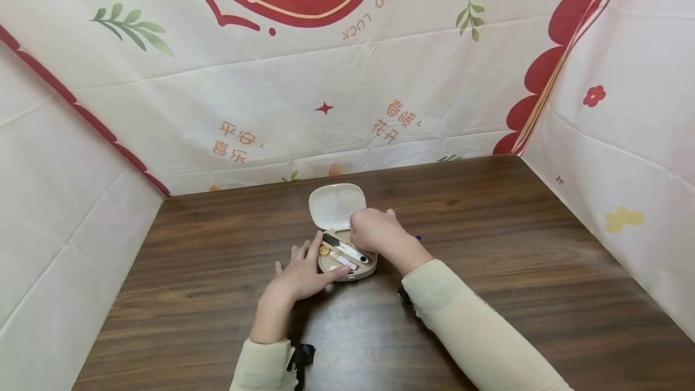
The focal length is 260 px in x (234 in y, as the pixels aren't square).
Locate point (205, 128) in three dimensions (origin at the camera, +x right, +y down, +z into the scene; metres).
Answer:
(-0.281, -0.160, 0.551)

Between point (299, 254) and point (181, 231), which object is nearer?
point (299, 254)

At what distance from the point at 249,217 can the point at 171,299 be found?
0.796ft

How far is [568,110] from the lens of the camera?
1.658 ft

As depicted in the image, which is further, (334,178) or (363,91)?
(334,178)

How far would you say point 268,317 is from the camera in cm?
37.4

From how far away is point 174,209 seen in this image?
27.80 inches

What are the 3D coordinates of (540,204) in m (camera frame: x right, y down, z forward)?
(0.463, 0.023, 0.587)

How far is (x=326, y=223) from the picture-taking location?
0.551 meters

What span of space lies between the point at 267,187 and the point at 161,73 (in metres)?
0.366

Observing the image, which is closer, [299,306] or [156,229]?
[299,306]

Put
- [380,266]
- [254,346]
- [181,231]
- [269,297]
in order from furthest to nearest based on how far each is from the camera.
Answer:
[181,231], [380,266], [269,297], [254,346]

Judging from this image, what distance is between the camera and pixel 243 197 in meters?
0.710

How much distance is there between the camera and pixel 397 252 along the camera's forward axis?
1.245 feet

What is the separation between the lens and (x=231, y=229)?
0.632m

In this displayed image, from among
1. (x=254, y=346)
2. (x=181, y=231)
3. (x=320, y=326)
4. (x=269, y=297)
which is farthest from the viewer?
(x=181, y=231)

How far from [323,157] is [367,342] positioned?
464mm

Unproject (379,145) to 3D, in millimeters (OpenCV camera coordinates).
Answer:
(109, -143, 662)

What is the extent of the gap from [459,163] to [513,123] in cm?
15.9

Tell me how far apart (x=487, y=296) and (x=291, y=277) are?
35.1cm

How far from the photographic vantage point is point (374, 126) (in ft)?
2.033

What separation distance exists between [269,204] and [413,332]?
45.3 centimetres

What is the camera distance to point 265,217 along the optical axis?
65.0 cm
